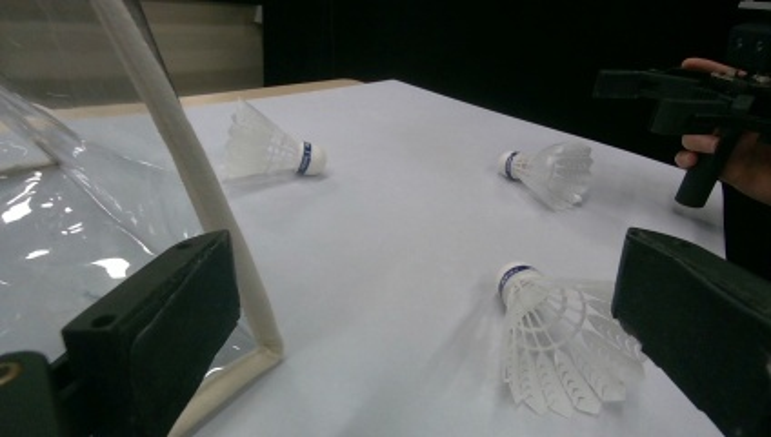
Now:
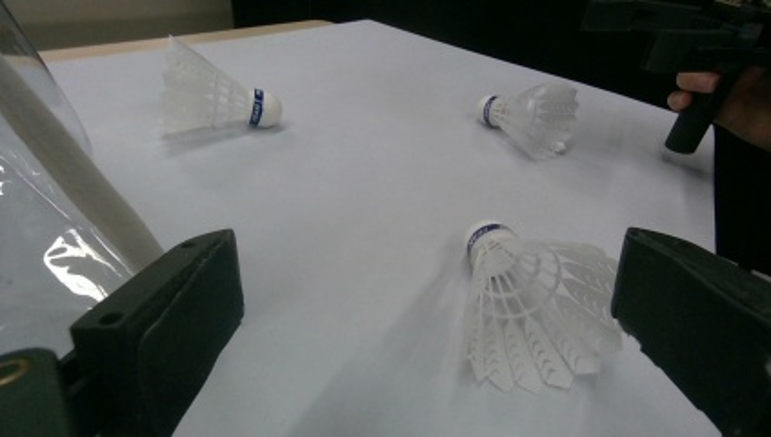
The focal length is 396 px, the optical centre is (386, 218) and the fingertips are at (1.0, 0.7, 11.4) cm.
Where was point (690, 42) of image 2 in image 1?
[689, 110]
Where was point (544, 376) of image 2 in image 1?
[574, 402]
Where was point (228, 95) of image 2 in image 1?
[280, 146]
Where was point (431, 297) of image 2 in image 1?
[468, 330]
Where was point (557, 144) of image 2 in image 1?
[574, 197]
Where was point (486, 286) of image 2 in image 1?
[518, 320]
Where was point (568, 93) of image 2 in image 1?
[583, 151]
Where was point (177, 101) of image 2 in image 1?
[236, 150]
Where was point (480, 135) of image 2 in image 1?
[503, 187]
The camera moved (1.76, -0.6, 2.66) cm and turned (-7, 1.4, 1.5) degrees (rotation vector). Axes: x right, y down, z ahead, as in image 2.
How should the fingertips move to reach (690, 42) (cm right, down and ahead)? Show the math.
Match in image 1: (689, 110)
Lens distortion: small
Without the rotation = (689, 110) rotated by (7, -1.4, -1.5) degrees = (683, 50)
Disparity in y = 50 - 42 = 8 px, too small to triangulate
Depth: about 23.4 cm
Right of the camera: about 18.2 cm
Down from the camera: about -10.5 cm
From the fingertips = (right, down, depth) - fingertips = (18.2, -10.5, 23.4) - (1.0, 0.7, 11.4) = (17.2, -11.2, 12.0) cm
Would closing now pinch that exact spot? no
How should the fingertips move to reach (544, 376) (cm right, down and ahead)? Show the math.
Match in image 1: (574, 402)
Lens distortion: small
Without the rotation = (574, 402) rotated by (7, -1.4, -1.5) degrees = (558, 340)
Disparity in y = 340 - 376 = -36 px
Pixels from centre = 340 - 218 = 122 px
Depth = (focal length * move down - pixels from centre * move ahead) / disparity = (396 * (-0.6) - 122 * 2.66) / (-36) = (-237.6 - 324.52) / (-36) = -562.12 / (-36) = 15.6 cm
Right of the camera = (x - centre x) * depth / focal length = (544 - 386) * 15.6 / 396 = 6.2 cm
Down from the camera = (y - centre y) * depth / focal length = (376 - 218) * 15.6 / 396 = 6.2 cm
From the fingertips = (right, down, depth) - fingertips = (6.2, 6.2, 15.6) - (1.0, 0.7, 11.4) = (5.2, 5.5, 4.2) cm
Would closing now pinch that exact spot? no
